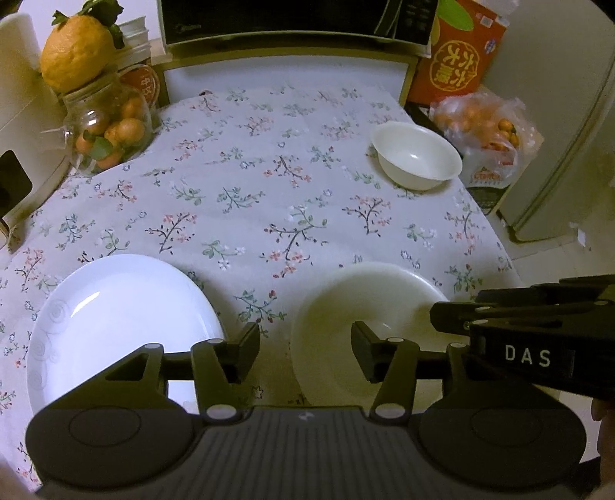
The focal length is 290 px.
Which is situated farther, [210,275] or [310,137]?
[310,137]

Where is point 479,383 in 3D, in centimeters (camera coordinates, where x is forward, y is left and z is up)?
(6.4, -4.9, -3.4)

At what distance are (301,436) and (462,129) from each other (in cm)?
71.1

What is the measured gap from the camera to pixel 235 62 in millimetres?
399

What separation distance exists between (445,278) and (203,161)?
1.001 feet

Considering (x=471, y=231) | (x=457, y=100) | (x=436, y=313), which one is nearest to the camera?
(x=436, y=313)

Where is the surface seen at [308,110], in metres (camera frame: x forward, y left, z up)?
(0.409, -0.007, 0.239)

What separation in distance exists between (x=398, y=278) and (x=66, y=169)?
0.465m

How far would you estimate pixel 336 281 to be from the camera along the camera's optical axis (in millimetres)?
189

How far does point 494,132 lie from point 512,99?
0.558 feet

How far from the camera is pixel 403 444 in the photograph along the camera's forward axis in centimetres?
4.7

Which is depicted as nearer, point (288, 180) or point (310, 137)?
point (288, 180)

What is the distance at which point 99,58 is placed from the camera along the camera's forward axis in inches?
7.75

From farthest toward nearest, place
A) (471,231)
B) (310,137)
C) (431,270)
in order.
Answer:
(310,137) → (471,231) → (431,270)

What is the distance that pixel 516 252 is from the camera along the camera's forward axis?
704mm

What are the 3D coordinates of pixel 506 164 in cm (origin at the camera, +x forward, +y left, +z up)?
(45.3, -41.2, 19.6)

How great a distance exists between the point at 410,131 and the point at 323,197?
0.538ft

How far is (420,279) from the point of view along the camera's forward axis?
0.631 ft

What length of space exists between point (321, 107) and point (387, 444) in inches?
18.46

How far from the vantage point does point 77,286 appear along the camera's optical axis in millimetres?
176

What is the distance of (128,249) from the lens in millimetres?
246

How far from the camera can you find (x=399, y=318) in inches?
7.81
